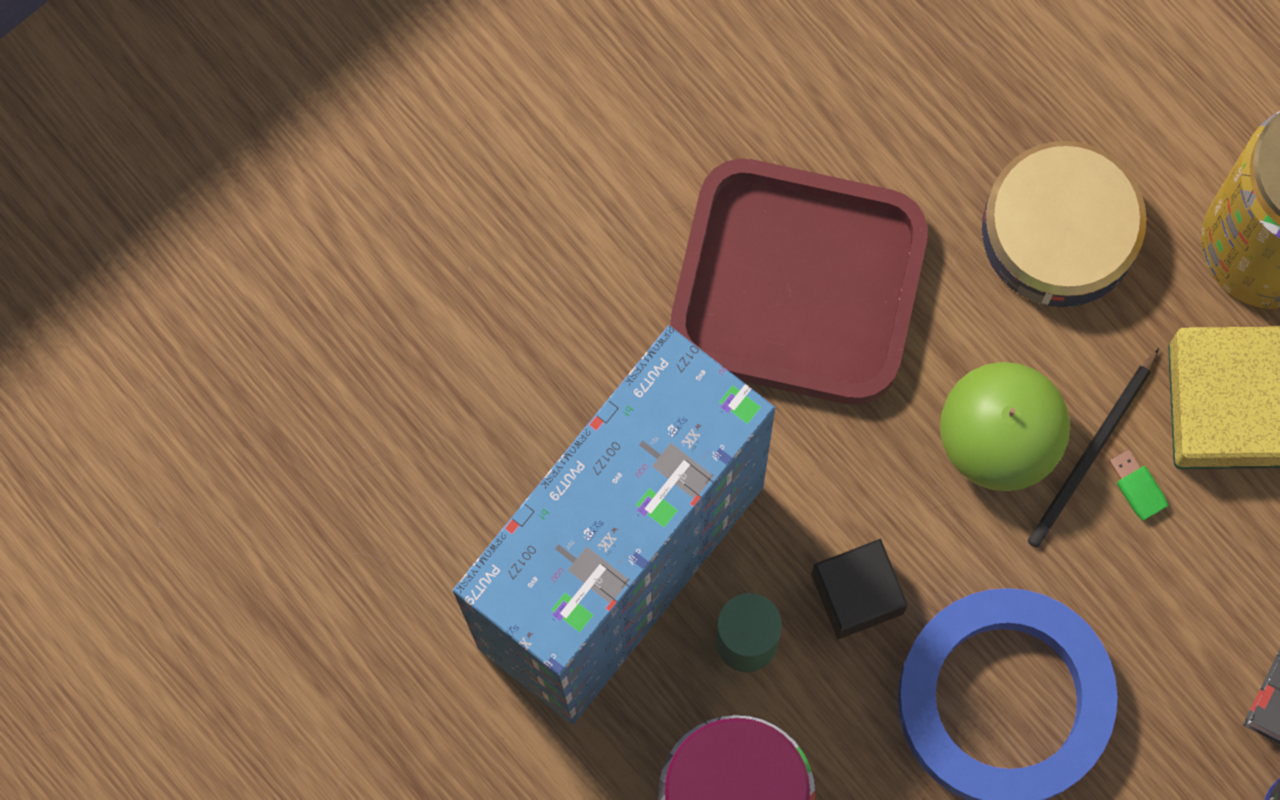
Q: Does the tray seen at <801, 279> measure wider than 0.2 ft across? (yes/no)
A: yes
Q: gripper aperture needed for the cylinder seen at <748, 632>, in feet? Use a full sentence.
A: The physical width of the cylinder seen at <748, 632> comes out to 0.1 ft.
